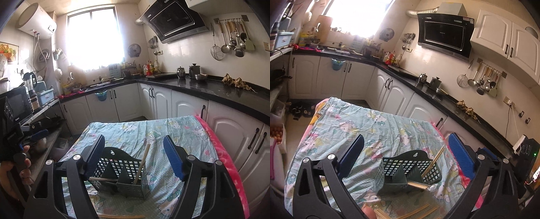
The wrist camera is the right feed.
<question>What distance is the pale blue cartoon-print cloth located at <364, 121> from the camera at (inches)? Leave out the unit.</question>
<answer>19.6</answer>
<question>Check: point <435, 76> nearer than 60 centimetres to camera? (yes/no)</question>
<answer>no</answer>
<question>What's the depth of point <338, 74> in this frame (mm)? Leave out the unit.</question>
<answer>1101</answer>
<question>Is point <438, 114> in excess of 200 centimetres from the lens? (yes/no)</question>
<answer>no</answer>
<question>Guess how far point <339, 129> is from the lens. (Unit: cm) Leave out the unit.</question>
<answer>37.1</answer>
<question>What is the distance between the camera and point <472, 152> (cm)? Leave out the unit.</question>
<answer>7.4</answer>
